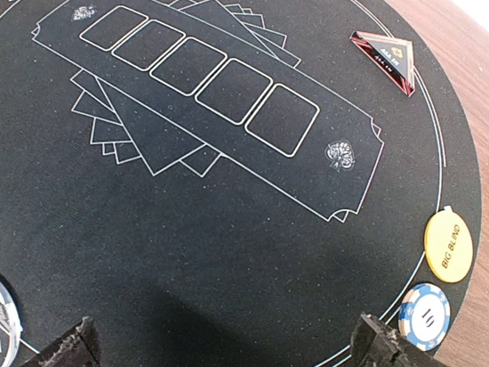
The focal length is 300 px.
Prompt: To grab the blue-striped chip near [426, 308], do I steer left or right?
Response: The blue-striped chip near [426, 308]? right.

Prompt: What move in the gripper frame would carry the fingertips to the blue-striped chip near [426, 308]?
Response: Move 11.6 cm to the right, 3.7 cm down and 3.4 cm forward.

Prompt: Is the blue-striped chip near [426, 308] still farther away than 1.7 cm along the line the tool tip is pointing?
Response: Yes.

